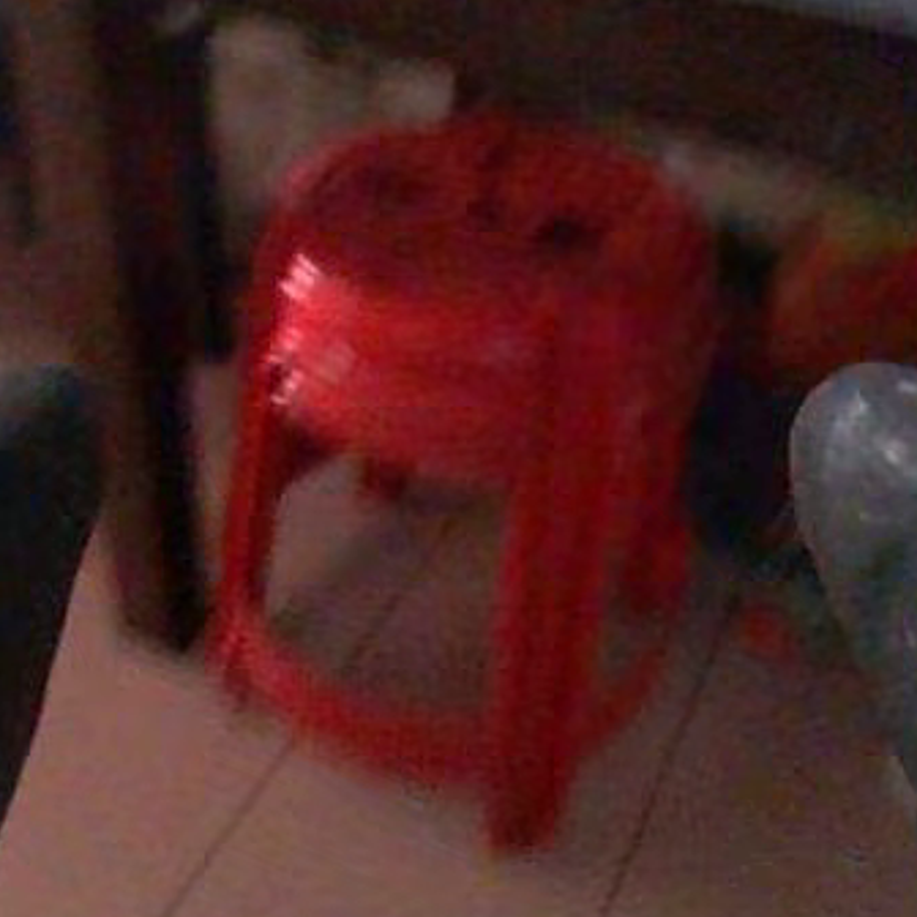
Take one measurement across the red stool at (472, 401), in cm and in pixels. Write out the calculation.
Actual span: about 49.4 cm
Endpoints: (429, 779), (505, 120)
Apparent span = sqrt((505 - 429)^2 + (779 - 120)^2) = 663 px
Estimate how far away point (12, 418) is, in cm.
8.1
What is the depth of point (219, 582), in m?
0.87
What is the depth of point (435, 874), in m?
0.82
